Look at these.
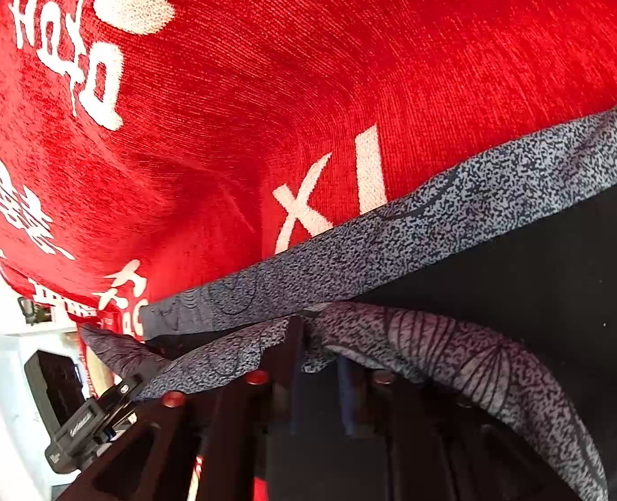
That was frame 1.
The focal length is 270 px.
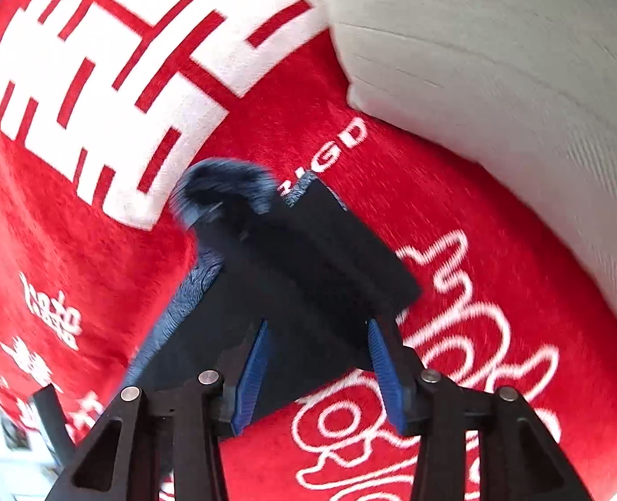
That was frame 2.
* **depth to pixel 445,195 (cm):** 15
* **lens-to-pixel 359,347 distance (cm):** 16
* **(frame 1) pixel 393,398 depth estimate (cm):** 7
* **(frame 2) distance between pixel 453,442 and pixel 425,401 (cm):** 2
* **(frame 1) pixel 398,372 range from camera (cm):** 8
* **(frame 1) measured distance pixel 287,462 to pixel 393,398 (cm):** 11
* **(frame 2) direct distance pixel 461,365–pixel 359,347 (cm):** 6
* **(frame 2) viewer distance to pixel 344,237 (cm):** 18
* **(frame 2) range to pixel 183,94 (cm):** 21
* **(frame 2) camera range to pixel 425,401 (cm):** 7
